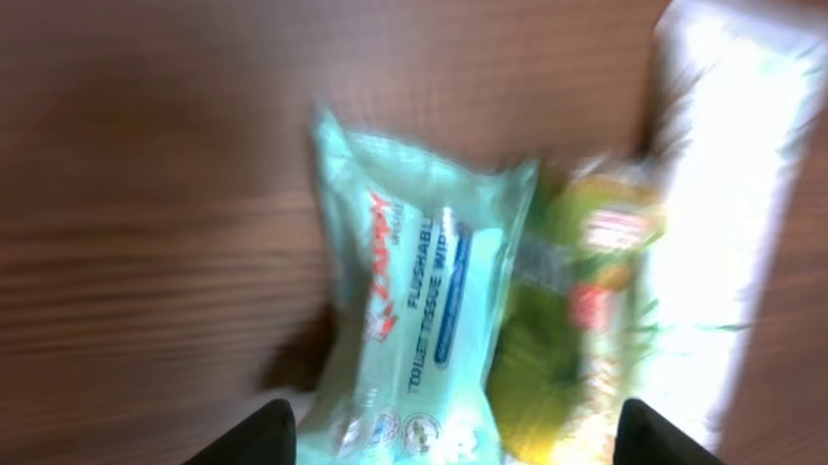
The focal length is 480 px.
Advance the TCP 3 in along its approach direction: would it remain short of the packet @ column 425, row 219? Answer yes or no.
No

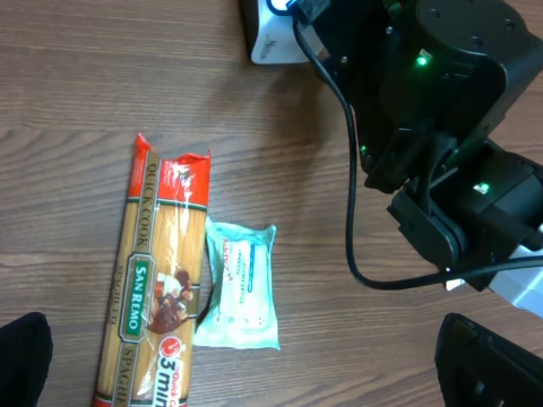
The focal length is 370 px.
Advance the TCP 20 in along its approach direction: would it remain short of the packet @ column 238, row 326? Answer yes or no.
No

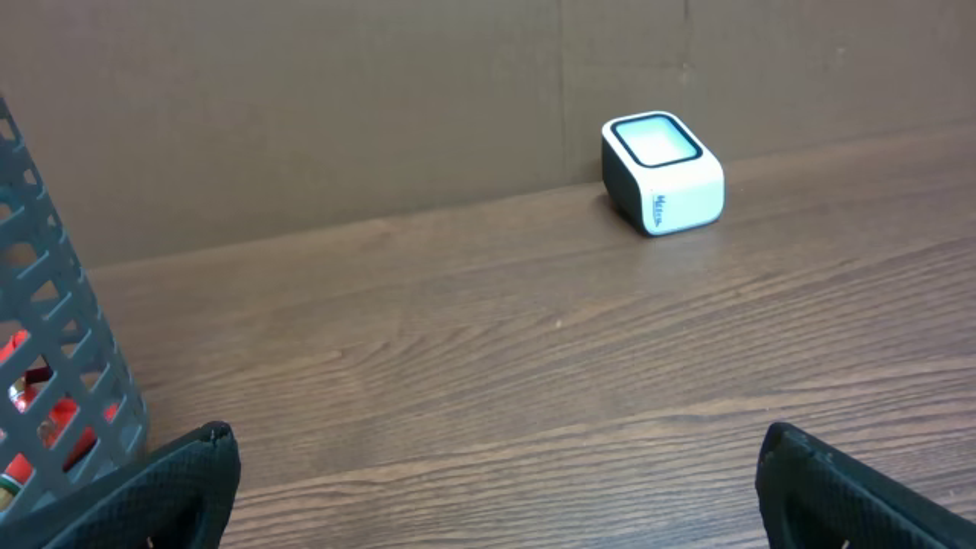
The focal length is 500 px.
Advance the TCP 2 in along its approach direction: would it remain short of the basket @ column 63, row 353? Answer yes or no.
Yes

